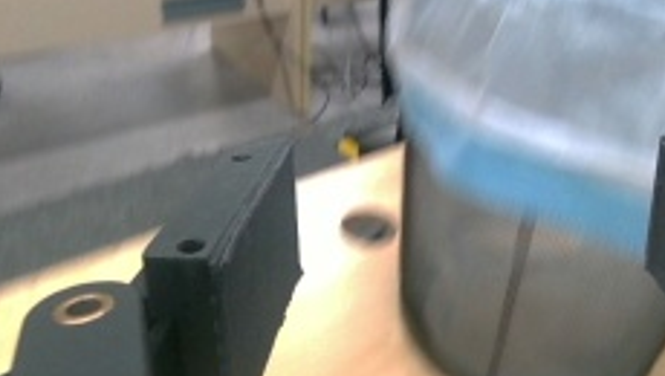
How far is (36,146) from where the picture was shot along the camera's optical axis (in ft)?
5.589

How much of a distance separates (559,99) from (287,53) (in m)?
1.609

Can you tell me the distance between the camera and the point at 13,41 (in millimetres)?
1391

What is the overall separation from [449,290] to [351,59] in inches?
74.71

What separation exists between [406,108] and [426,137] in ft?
0.101

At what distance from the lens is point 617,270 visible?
30.8cm

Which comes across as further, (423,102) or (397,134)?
(397,134)

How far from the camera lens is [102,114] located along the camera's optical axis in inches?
73.04

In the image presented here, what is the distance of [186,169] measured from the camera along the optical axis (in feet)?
5.399

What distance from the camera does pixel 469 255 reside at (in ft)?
1.126

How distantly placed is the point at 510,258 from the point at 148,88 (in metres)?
1.836

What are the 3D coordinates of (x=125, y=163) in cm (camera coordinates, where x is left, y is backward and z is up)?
(51.2, -165.2, 6.5)

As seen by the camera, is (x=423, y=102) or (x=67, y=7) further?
(x=67, y=7)

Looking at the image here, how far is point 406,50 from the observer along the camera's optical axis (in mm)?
292

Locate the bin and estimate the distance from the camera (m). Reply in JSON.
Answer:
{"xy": [521, 290], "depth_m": 0.331}

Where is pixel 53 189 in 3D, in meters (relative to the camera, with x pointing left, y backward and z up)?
(0.645, -1.560, 0.000)

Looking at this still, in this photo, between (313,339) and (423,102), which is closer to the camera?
(423,102)

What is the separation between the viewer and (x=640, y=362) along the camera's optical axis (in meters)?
0.371
